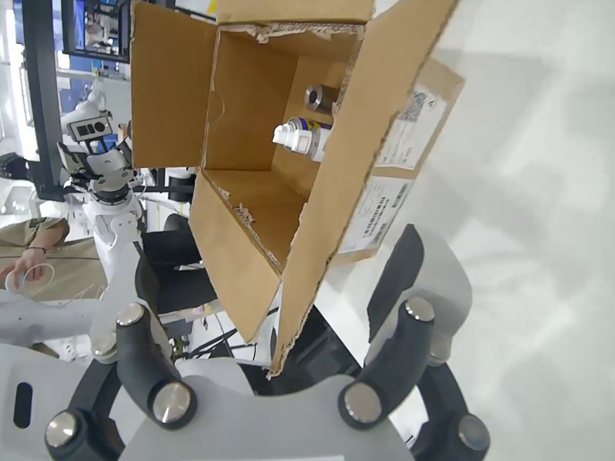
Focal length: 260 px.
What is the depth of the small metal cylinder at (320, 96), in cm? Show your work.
Actual size: about 3.6 cm
Edges: (316, 110), (324, 85)
Size in the image = sqrt((324 - 316)^2 + (110 - 85)^2) = 26 px
Distance from the camera = focal length * actual size / size in the image = 260 * 3.6 / 26 = 36.0 cm
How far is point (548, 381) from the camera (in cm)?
21.3
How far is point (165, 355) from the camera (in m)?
0.08
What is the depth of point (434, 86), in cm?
23.5
